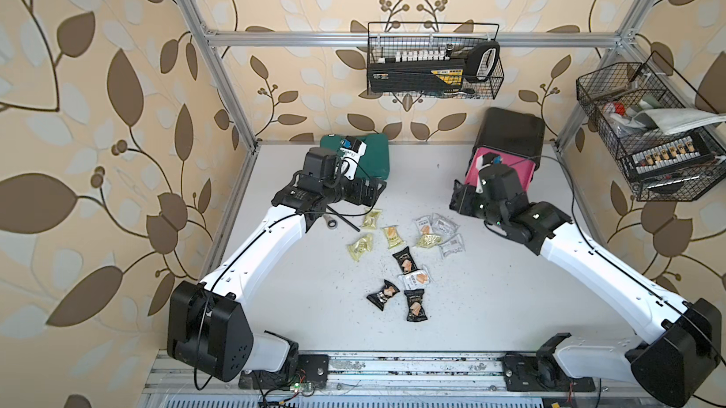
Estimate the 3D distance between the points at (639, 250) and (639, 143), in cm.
35.2
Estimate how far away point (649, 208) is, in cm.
87.8
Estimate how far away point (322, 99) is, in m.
1.112
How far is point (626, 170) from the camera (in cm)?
72.5
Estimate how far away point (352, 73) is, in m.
1.032
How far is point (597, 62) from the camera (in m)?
1.003
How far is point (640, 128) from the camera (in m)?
0.764
